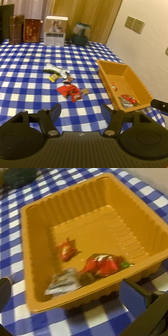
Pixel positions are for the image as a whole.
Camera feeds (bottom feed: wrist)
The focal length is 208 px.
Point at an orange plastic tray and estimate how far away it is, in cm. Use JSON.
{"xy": [38, 251], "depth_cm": 36.0}
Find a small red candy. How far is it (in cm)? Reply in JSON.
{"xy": [66, 251], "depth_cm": 37.4}
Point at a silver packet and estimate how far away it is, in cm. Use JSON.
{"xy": [64, 282], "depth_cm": 27.2}
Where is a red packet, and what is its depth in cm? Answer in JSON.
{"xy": [103, 265], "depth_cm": 30.8}
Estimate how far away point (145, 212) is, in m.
0.31
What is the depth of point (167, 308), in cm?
7.4
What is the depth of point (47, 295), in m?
0.28
